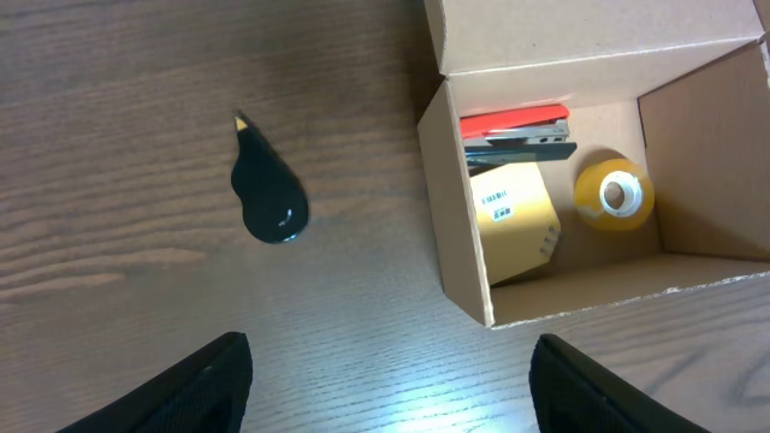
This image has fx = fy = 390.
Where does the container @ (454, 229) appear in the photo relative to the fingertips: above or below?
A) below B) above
B
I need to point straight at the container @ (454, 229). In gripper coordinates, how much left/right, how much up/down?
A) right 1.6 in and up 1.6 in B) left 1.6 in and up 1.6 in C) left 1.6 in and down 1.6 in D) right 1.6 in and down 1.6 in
D
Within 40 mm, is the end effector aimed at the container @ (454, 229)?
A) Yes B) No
B
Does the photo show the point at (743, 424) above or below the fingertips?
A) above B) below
B
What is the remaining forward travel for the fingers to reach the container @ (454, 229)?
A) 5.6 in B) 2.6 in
A
